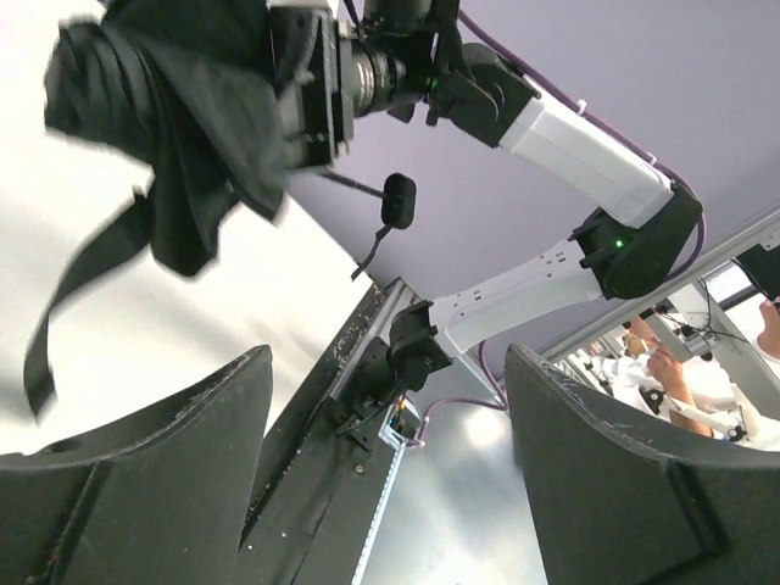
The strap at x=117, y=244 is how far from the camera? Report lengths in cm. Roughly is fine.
Approx. 28 cm.
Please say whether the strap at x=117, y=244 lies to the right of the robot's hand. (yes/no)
No.
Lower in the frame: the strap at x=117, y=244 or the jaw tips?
The jaw tips.
